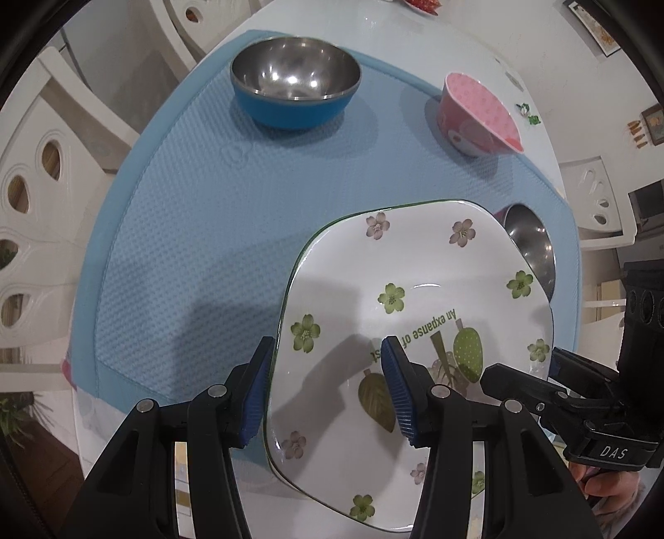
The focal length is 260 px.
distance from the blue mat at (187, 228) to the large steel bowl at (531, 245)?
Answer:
About 14.0 inches, straight-line.
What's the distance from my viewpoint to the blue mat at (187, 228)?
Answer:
7.4 inches.
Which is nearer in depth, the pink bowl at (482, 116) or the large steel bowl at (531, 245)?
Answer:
The large steel bowl is the nearer one.
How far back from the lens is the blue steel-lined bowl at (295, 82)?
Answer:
The camera is 8.6 inches from the blue steel-lined bowl at (295, 82).
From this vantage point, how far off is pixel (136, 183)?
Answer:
7.1 inches or so.
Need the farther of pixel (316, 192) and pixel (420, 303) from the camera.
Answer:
Pixel (316, 192).
